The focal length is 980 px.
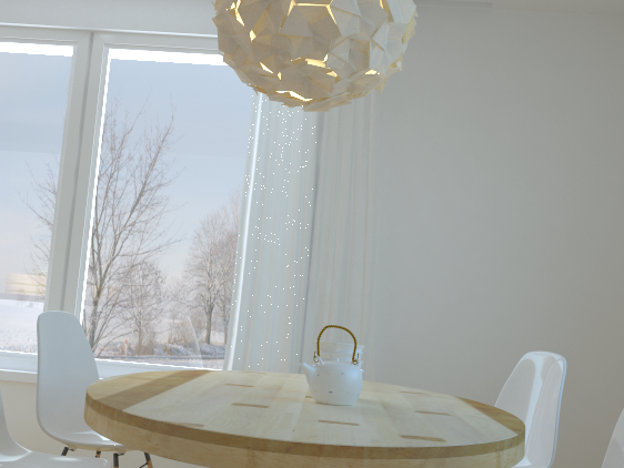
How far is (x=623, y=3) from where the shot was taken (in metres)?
5.16

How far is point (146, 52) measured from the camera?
548 centimetres

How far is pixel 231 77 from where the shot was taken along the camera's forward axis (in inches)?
215

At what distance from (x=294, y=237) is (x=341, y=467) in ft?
11.0

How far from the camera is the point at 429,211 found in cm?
528

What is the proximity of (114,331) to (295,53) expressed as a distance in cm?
295

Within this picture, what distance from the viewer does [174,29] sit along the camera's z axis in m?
5.39

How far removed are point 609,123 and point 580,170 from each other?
0.30 meters

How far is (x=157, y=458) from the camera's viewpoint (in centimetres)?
519

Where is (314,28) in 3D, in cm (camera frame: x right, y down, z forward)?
(1, -58, 276)

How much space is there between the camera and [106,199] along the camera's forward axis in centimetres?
541

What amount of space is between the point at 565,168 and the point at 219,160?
186 centimetres

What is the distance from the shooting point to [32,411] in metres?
5.22

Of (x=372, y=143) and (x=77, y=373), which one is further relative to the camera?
(x=372, y=143)

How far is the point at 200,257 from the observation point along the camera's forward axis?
537cm

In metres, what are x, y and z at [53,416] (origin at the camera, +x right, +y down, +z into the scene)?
(-0.93, 0.65, 3.53)

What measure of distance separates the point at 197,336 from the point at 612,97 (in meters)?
2.57

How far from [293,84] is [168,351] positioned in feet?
9.04

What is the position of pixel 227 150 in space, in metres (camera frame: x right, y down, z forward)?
(-0.47, -0.47, 5.42)

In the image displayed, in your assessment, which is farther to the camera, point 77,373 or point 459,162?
point 459,162
